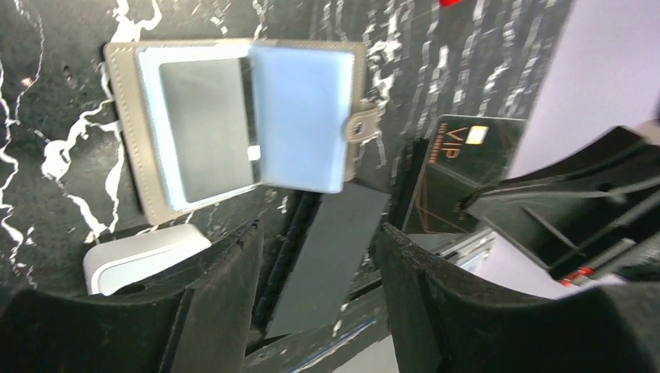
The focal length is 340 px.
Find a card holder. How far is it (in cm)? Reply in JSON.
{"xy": [246, 114], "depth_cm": 21.6}
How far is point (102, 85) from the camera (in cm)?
16.9
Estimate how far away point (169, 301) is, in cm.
6.2
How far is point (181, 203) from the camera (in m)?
0.210
